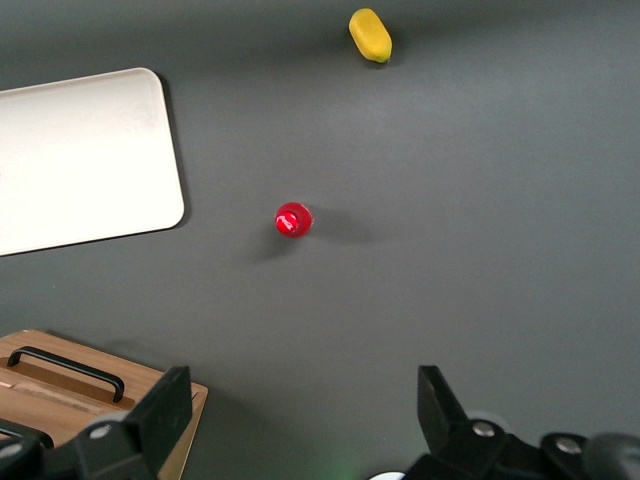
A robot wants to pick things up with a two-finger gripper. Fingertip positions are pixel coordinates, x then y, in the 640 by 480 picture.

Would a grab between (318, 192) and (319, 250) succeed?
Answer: No

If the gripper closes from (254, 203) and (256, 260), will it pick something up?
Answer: No

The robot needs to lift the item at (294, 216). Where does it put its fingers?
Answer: [[288, 198], [298, 243]]

